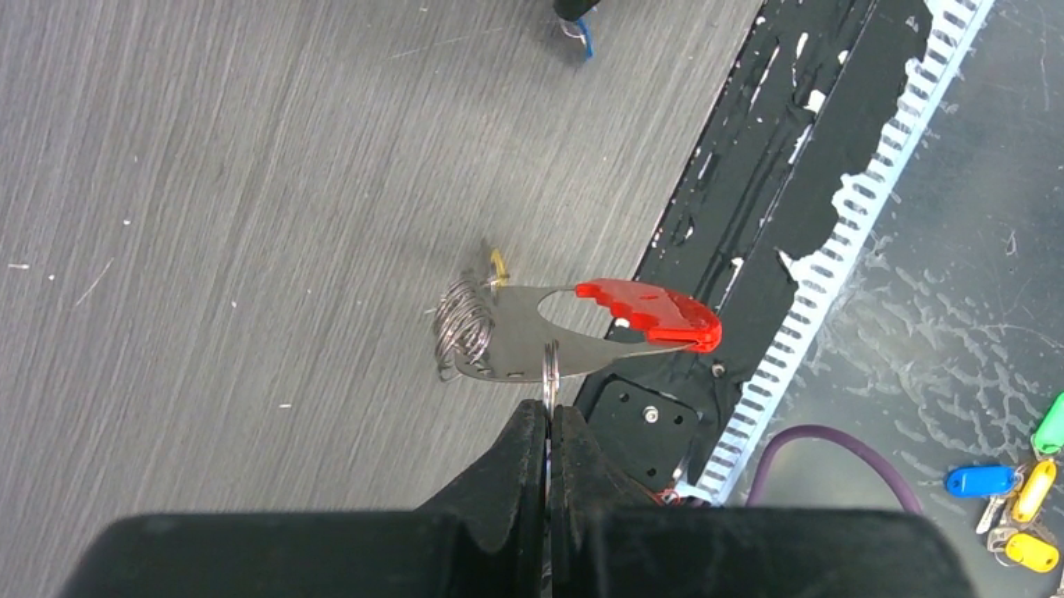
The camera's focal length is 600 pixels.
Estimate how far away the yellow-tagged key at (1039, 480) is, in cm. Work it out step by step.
Physical size ~ 5.1 cm
Edges: (1018, 521), (1051, 459)
Size in pixels = sqrt((1051 - 1018)**2 + (521 - 459)**2) = 70 px
Depth = focal length * physical size / size in pixels = 600 * 5.1 / 70 = 43.7 cm
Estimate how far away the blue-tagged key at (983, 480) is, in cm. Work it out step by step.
Physical size ~ 4.9 cm
Edges: (946, 483), (1016, 479)
Size in pixels = sqrt((1016 - 946)**2 + (483 - 479)**2) = 70 px
Depth = focal length * physical size / size in pixels = 600 * 4.9 / 70 = 42.0 cm
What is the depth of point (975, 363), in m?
0.41
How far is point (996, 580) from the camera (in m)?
0.46
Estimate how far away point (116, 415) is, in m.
0.37
